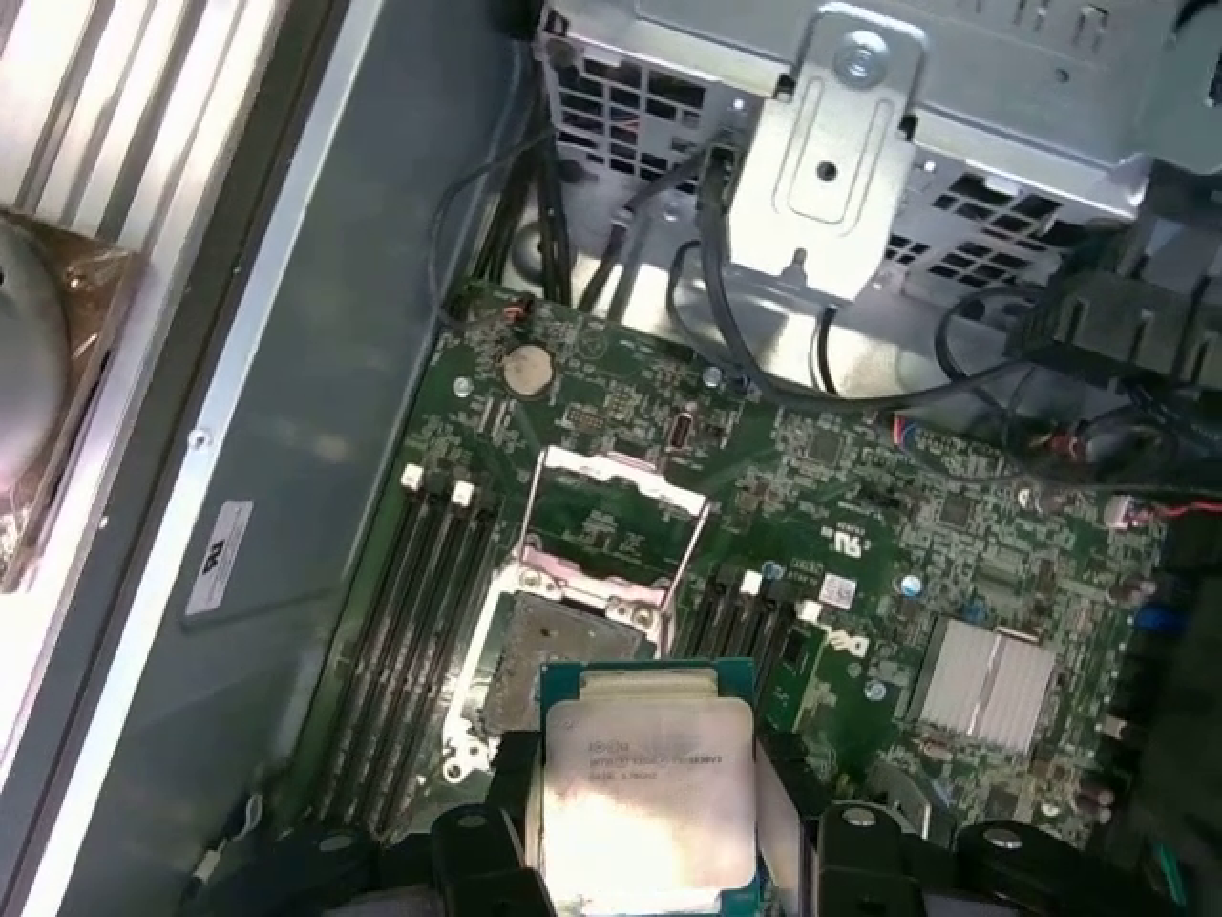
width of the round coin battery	2.0 cm
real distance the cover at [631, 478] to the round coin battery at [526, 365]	6.1 cm
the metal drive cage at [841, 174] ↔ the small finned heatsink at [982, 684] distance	19.7 cm
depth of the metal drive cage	22.7 cm
